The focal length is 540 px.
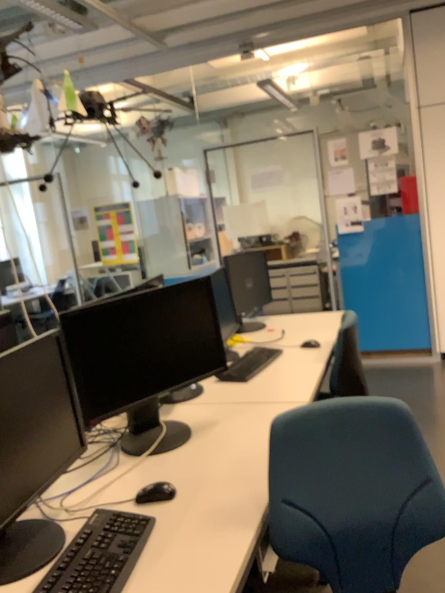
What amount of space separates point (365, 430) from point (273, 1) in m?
3.24

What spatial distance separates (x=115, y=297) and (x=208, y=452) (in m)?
0.58

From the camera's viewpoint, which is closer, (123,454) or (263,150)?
(123,454)

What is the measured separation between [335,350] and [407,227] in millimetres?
2389

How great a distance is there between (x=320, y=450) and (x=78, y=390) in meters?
0.74

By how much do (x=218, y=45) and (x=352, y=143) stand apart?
4.46ft

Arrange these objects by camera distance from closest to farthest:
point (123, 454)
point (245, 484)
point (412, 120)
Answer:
point (245, 484)
point (123, 454)
point (412, 120)

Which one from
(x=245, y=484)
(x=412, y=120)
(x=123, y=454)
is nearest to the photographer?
(x=245, y=484)

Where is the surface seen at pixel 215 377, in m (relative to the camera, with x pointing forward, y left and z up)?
(2.39, 0.03, -0.36)

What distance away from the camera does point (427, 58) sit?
4148 millimetres

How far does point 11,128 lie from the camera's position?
234 centimetres

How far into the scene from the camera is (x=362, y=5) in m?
3.88

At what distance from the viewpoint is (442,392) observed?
3.82 metres

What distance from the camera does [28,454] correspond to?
132 cm

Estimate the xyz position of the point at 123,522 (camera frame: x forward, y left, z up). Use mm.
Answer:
(1332, 243, -554)

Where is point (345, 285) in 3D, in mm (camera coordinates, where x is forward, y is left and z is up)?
(4763, -1093, 99)

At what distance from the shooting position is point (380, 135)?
14.4ft

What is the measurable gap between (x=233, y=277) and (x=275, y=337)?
0.49m

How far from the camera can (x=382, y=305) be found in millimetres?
4658

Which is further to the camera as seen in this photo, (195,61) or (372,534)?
(195,61)

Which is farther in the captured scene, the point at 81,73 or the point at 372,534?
the point at 81,73

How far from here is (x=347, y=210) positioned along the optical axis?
4.58 metres

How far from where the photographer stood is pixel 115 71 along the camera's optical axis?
468 cm
